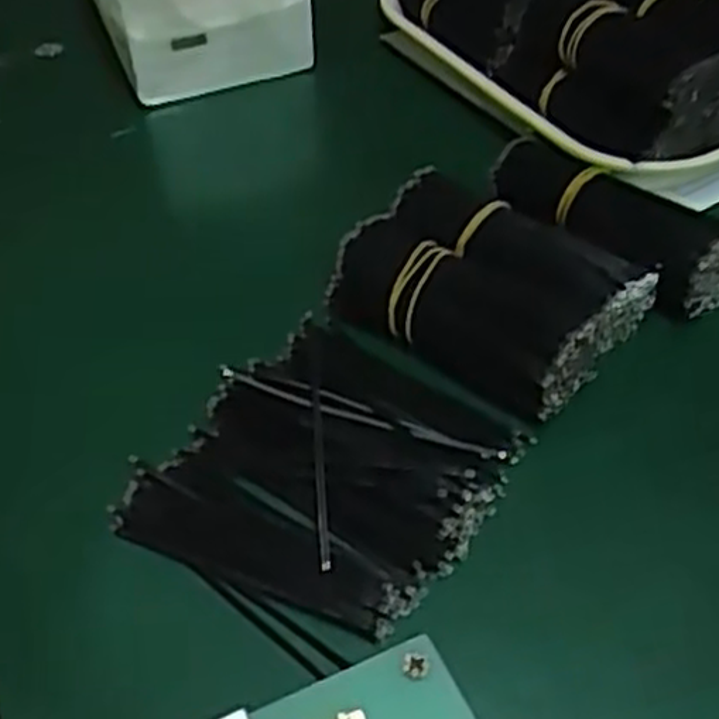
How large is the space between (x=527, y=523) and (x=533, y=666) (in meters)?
0.05

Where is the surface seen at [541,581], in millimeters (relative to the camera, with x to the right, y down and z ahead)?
(55, 67, 307)

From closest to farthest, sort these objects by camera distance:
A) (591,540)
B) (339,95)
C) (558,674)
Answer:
1. (558,674)
2. (591,540)
3. (339,95)

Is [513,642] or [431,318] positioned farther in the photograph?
[431,318]

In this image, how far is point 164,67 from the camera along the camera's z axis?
50.5cm

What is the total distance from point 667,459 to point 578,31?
20.4 centimetres

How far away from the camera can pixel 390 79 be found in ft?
1.74

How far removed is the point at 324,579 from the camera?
30.9 cm

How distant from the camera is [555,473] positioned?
13.29 inches

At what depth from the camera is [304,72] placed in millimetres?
533

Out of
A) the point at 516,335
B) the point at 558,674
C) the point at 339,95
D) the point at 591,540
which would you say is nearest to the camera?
the point at 558,674

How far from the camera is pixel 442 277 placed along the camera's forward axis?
377 mm

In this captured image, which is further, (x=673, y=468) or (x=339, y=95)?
(x=339, y=95)

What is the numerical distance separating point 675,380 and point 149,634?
0.20 meters

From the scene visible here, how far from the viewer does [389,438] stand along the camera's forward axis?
13.44 inches

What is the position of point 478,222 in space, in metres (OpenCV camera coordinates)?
(0.046, -0.053, 0.393)

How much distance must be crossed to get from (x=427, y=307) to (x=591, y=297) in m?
0.06

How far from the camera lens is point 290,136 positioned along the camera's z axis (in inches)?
21.75

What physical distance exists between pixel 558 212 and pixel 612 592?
0.526 feet

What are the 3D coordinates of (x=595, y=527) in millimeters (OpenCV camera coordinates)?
(75, 54, 322)

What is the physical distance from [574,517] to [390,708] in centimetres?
9.6

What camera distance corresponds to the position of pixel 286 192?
58.0cm

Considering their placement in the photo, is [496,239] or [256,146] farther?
[256,146]
